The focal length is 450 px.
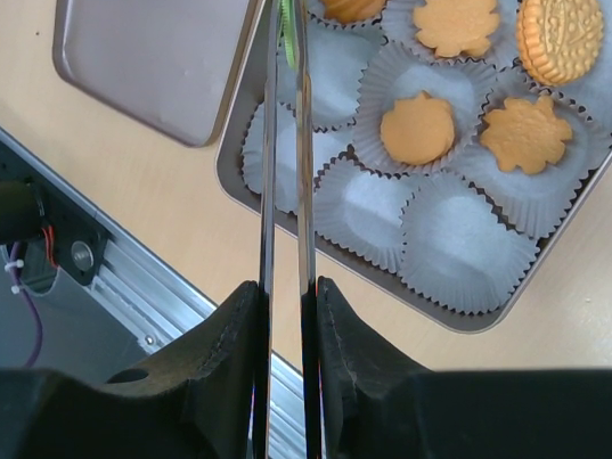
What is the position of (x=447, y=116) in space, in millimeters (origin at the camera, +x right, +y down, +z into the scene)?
(77, -62, 246)

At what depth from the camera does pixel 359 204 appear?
0.279 m

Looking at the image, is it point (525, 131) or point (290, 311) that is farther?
point (290, 311)

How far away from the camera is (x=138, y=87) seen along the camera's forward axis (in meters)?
0.367

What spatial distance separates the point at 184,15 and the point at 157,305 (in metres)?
0.245

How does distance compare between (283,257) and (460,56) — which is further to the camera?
(283,257)

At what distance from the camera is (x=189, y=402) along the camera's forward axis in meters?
0.063

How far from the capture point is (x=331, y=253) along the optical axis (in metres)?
0.275

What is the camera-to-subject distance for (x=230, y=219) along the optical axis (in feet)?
1.153

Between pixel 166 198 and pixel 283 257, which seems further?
pixel 166 198

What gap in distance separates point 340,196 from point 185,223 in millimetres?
154

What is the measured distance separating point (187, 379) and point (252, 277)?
0.285m

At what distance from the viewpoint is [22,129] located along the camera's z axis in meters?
0.452

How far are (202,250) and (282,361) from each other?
4.39 inches

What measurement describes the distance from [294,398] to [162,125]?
243mm

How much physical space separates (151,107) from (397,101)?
21.0 centimetres

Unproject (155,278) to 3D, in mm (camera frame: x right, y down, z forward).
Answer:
(-135, 44, 404)

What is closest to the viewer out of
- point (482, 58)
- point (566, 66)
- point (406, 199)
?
point (566, 66)

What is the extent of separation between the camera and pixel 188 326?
1.297 ft

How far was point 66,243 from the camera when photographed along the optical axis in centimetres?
44.6

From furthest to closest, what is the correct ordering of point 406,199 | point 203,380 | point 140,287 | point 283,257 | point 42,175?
point 42,175 → point 140,287 → point 283,257 → point 406,199 → point 203,380

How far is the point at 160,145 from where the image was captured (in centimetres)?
37.0

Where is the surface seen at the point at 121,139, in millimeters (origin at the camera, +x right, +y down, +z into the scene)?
(-161, -78, 390)
